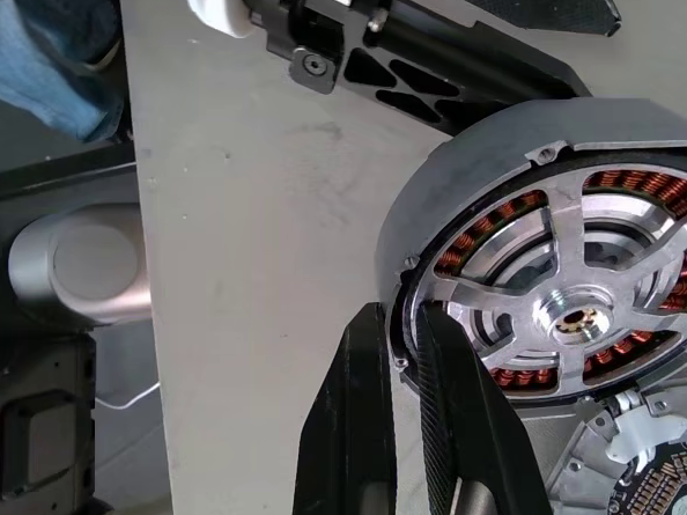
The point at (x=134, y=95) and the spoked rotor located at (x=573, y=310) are 21cm apart.
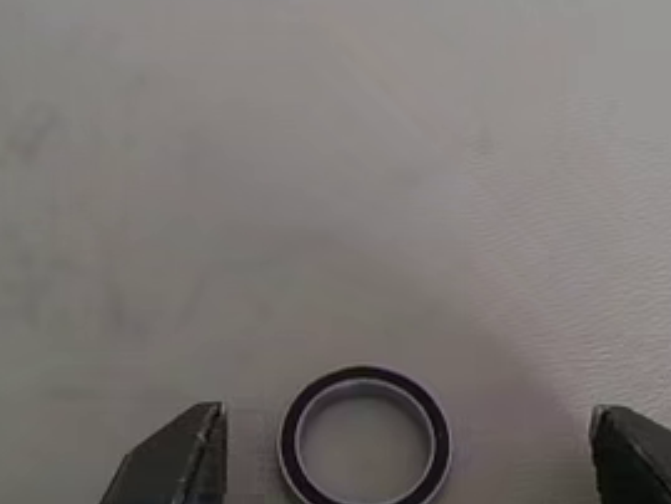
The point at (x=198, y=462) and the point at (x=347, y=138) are 6cm apart.
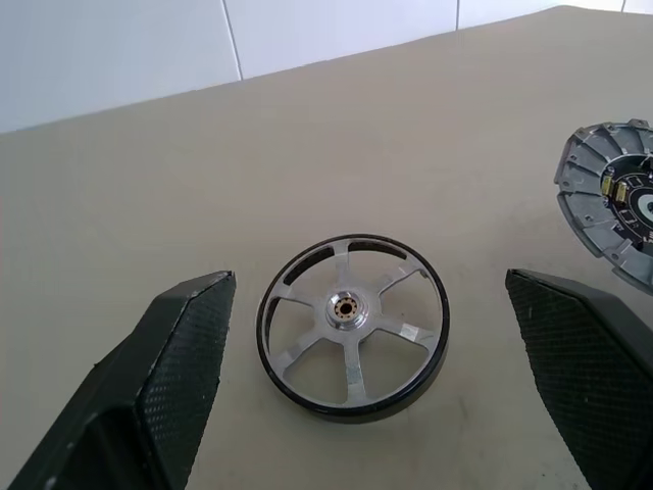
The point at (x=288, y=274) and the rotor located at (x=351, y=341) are 5cm apart.
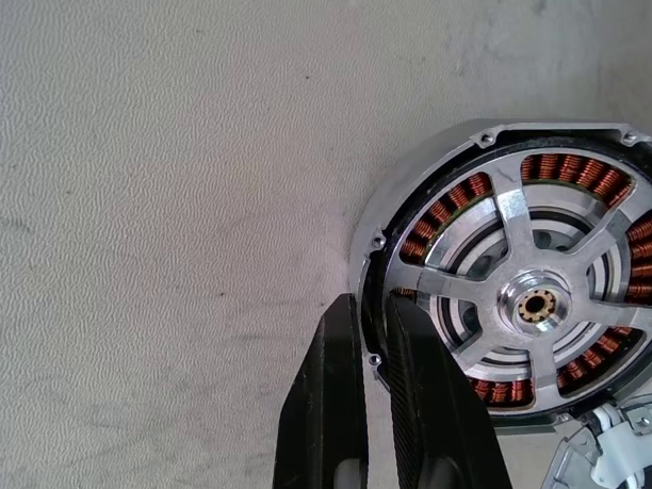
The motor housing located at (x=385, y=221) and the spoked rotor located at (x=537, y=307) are 5cm apart.
